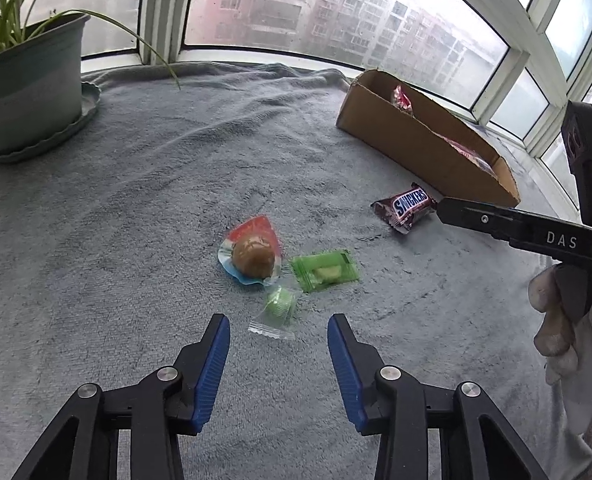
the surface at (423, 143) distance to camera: 27cm
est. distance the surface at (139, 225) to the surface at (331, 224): 14cm
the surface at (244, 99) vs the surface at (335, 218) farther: the surface at (244, 99)
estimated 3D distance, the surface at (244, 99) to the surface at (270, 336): 28cm
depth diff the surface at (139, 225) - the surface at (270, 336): 2cm
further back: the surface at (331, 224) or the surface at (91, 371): the surface at (331, 224)
